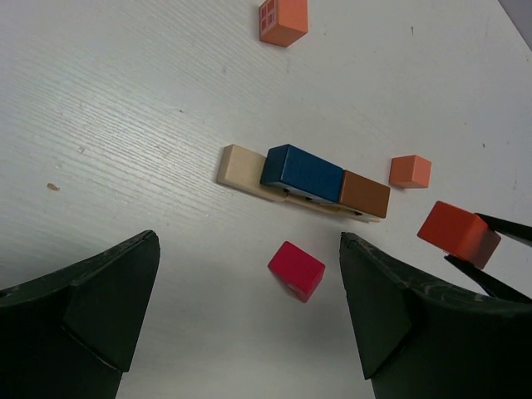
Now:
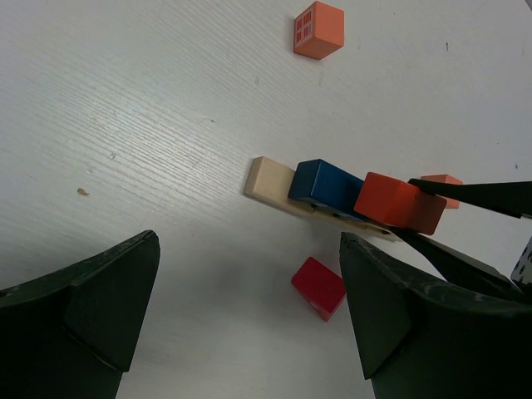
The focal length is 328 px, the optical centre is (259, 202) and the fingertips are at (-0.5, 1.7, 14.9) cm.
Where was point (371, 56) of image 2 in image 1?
[337, 42]
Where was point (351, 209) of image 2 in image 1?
[322, 193]
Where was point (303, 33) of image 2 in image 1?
[268, 21]
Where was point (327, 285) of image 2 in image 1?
[303, 267]
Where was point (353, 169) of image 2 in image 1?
[323, 153]
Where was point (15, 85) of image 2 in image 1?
out of view
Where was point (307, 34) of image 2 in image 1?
[271, 21]
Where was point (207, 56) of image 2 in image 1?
[172, 46]
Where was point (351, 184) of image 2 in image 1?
[321, 167]
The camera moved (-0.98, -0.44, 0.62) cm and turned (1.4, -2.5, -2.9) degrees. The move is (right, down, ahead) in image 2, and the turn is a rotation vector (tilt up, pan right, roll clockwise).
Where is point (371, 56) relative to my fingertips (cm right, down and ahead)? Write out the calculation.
In image 1: (337, 42)
Lens distortion: small
Without the rotation = (337, 42) rotated by (-1.4, 2.5, 2.9) degrees = (359, 54)
Parallax in x = 359 − 371 = -12 px
Pixels from centre = 359 − 259 = 100 px
Depth = (focal length × move right − pixels from centre × move ahead) / parallax = (328 × (-0.98) − 100 × 0.62) / (-12) = (-321.44 − 62) / (-12) = -383.44 / (-12) = 32.0 cm
Right of the camera ≈ 11.0 cm
Down from the camera ≈ -14.4 cm
Offset = (right, down, depth) − fingertips = (11.0, -14.4, 32.0) − (-0.5, 1.7, 14.9) = (11.5, -16.1, 17.1) cm
Between the fingers? no
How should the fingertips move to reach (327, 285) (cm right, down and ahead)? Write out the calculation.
In image 1: (303, 267)
Lens distortion: small
Without the rotation = (303, 267) rotated by (-1.4, 2.5, 2.9) degrees = (314, 278)
Parallax in x = 314 − 327 = -13 px
Pixels from centre = 314 − 259 = 55 px
Depth = (focal length × move right − pixels from centre × move ahead) / parallax = (328 × (-0.98) − 55 × 0.62) / (-13) = (-321.44 − 34.1) / (-13) = -355.54 / (-13) = 27.3 cm
Right of the camera = (x − centre x) × depth / focal length = (327 − 259) × 27.3 / 328 = 5.7 cm
Down from the camera = (y − centre y) × depth / focal length = (285 − 202) × 27.3 / 328 = 6.9 cm
Offset = (right, down, depth) − fingertips = (5.7, 6.9, 27.3) − (-0.5, 1.7, 14.9) = (6.2, 5.2, 12.4) cm
Between the fingers? no
